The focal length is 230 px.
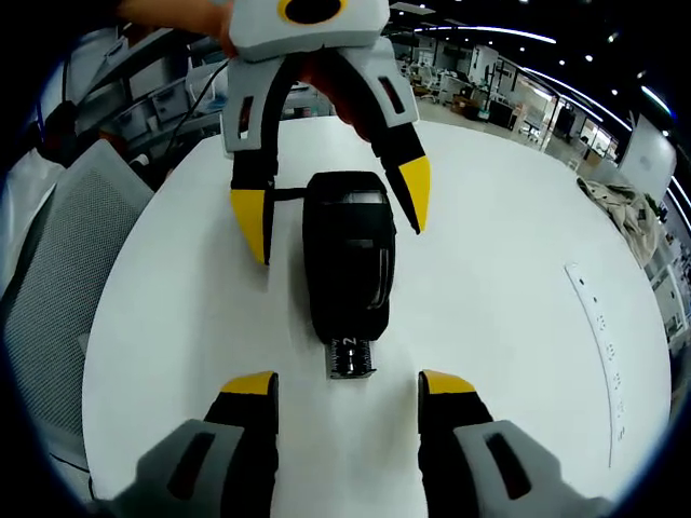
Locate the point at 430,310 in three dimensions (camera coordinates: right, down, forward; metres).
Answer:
(0.060, 0.032, 0.160)

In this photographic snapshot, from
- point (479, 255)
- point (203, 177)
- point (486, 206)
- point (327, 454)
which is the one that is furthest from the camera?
point (203, 177)

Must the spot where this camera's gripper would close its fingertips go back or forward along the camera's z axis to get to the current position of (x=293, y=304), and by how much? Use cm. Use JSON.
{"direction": "forward", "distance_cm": 3.5}

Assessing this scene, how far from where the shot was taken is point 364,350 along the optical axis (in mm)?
124

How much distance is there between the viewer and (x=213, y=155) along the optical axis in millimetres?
325

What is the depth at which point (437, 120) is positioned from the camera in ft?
8.840

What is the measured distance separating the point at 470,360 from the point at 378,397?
7.0cm

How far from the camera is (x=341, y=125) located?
38.8cm

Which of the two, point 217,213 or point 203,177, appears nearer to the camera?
point 217,213

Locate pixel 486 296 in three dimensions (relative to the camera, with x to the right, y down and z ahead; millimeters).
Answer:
(115, 25, 168)

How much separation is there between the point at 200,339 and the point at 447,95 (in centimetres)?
526.1

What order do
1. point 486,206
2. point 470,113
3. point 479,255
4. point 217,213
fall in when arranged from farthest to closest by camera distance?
point 470,113
point 486,206
point 217,213
point 479,255

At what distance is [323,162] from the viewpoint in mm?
288

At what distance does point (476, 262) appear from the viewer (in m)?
0.189

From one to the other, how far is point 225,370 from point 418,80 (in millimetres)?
5494

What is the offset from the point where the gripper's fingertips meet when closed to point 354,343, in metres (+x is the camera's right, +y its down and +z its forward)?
(-0.001, -0.018, 0.000)

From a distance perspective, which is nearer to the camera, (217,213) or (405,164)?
(405,164)

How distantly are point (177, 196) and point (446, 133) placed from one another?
52.2 cm

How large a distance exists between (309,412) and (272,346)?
5.0 cm

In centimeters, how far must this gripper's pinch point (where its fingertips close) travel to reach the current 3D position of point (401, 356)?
3.3

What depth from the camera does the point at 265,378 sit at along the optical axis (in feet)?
0.301

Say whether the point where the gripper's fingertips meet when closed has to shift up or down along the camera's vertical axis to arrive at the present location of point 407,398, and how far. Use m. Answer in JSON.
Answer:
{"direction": "down", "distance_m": 0.021}

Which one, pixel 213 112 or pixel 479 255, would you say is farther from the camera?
pixel 213 112

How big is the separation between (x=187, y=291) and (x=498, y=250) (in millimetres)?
299

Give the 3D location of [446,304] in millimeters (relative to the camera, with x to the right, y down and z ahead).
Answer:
(74, 29, 163)

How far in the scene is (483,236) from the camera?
0.210m

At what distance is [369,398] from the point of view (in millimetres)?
123
